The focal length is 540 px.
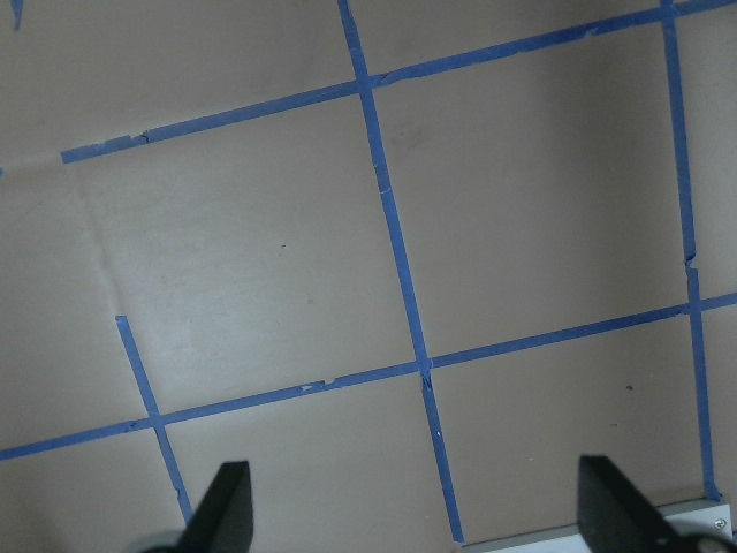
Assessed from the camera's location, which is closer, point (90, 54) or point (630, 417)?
point (90, 54)

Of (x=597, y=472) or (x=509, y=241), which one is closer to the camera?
(x=597, y=472)

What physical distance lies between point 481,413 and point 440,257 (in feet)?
0.489

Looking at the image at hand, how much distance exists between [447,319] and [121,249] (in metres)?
0.282

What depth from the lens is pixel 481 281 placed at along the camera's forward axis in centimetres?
45.4

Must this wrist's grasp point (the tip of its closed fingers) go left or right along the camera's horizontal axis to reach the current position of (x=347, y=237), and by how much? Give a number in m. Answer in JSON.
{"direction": "left", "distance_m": 0.032}

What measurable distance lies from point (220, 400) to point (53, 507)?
7.91 inches

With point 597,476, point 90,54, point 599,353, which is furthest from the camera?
point 599,353

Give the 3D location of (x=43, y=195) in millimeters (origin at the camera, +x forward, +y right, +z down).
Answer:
(438, -269, -67)

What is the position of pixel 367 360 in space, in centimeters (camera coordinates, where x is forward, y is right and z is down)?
(47.1, -0.3, 7.3)

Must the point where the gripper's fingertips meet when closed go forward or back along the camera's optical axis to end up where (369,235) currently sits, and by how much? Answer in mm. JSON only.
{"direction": "forward", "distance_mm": 285}

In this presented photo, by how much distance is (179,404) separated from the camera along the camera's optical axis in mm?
482

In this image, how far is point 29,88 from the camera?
0.419 metres

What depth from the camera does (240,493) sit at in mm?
134

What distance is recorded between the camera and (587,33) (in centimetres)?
40.8

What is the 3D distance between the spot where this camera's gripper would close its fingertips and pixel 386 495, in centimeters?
37.4

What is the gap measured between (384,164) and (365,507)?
318 mm

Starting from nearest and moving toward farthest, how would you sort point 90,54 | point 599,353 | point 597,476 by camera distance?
point 597,476
point 90,54
point 599,353

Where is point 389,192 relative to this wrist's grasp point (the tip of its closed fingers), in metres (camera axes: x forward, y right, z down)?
(0.277, 0.004, -0.126)

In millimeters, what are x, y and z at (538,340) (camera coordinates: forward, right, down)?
(467, 146, 56)

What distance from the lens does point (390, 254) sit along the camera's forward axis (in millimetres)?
449

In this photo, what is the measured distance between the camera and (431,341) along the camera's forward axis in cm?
46.7

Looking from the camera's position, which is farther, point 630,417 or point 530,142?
point 630,417

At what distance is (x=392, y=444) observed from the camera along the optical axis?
0.491m

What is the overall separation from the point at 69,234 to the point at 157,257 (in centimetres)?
7.4

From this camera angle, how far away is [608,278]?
454mm

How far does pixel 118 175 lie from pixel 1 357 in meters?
0.200
